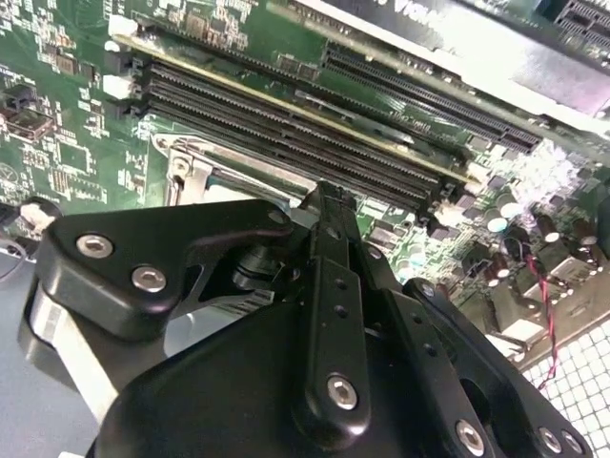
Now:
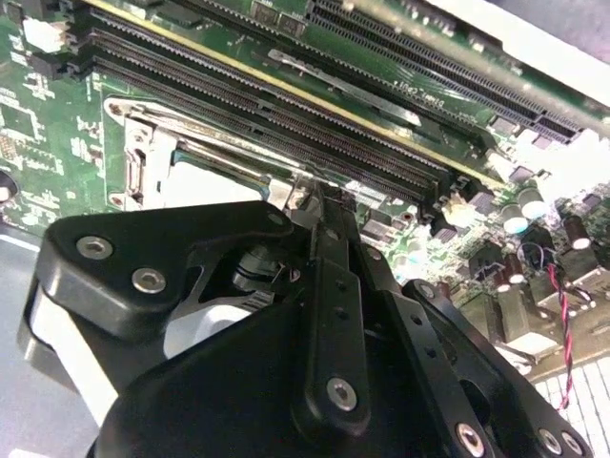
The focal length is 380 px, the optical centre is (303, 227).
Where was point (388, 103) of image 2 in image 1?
[387, 128]
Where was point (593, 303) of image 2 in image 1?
[570, 291]
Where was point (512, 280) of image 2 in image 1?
[499, 274]
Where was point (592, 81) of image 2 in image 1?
[517, 97]
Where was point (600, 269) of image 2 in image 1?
[571, 258]
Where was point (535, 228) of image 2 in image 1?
[514, 228]
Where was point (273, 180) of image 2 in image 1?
[292, 198]
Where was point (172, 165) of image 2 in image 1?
[206, 189]
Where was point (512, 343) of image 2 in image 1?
[505, 332]
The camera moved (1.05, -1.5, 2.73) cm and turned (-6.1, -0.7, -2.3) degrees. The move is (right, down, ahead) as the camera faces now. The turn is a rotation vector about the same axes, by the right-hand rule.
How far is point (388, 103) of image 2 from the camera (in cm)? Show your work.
In image 1: (387, 128)
Lens distortion: small
With the camera's turn undone = (387, 128) rotated by (6.1, 0.7, 2.3) degrees = (400, 87)
Parallax in y = 87 − 103 = -16 px
Pixels from centre = 87 − 227 = -140 px
Depth = (focal length × move down − pixels from centre × move ahead) / parallax = (380 × (-1.5) − (-140) × 2.73) / (-16) = (-570 − (-382.2)) / (-16) = -187.8 / (-16) = 11.7 cm
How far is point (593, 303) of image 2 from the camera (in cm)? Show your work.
In image 1: (570, 291)
Lens distortion: small
With the camera's turn undone = (570, 291) rotated by (6.1, 0.7, 2.3) degrees = (571, 261)
Parallax in y = 261 − 303 = -42 px
Pixels from centre = 261 − 227 = 34 px
Depth = (focal length × move down − pixels from centre × move ahead) / parallax = (380 × (-1.5) − 34 × 2.73) / (-42) = (-570 − 92.82) / (-42) = -662.82 / (-42) = 15.8 cm
